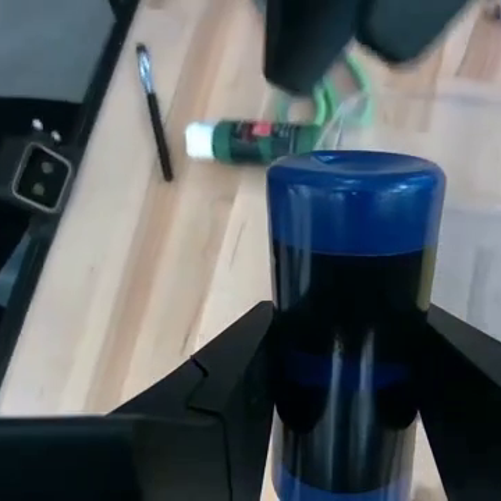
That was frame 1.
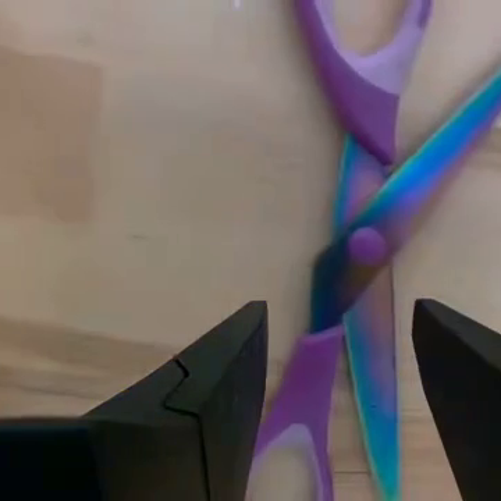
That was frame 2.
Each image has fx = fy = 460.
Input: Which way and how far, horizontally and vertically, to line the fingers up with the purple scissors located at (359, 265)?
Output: Lining up the fingers on the purple scissors located at (359, 265) means moving them 0.4cm right and 0.6cm up.
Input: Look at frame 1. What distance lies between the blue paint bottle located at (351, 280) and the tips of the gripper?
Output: The Euclidean distance from the gripper fingertips to the blue paint bottle located at (351, 280) is 3.5cm.
